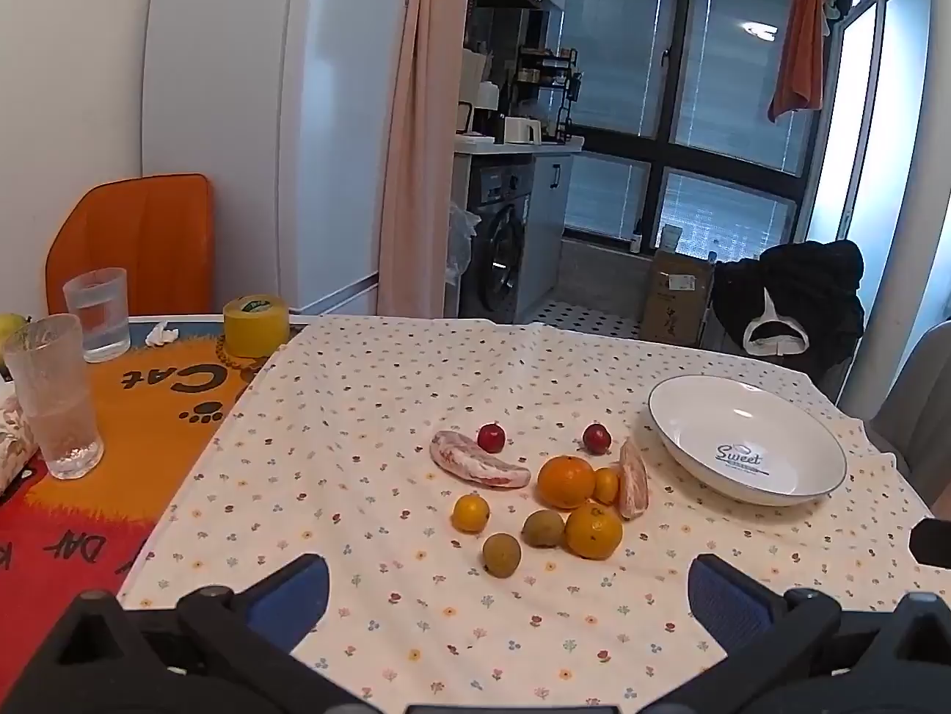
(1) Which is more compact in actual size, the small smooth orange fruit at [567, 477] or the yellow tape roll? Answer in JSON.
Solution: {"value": "small smooth orange fruit"}
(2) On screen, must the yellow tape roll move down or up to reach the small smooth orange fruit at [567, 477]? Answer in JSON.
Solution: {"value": "down"}
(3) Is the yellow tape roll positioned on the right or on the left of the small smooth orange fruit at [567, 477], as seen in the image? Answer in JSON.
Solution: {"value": "left"}
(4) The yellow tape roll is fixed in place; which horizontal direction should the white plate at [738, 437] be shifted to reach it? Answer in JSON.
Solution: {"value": "left"}
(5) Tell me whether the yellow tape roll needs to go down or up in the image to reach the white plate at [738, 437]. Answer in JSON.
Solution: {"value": "down"}
